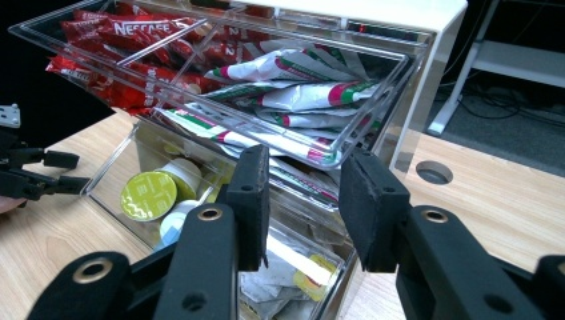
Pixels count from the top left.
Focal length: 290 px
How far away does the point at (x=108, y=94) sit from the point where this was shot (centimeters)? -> It's 18 centimeters away.
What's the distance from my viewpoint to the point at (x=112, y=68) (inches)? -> Somewhere near 7 inches.
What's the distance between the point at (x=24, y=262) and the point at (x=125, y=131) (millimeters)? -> ~250 millimeters
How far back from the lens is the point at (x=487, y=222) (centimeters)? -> Looks like 35 centimeters.
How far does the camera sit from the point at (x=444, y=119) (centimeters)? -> 157 centimeters.
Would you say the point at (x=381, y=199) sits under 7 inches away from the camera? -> yes
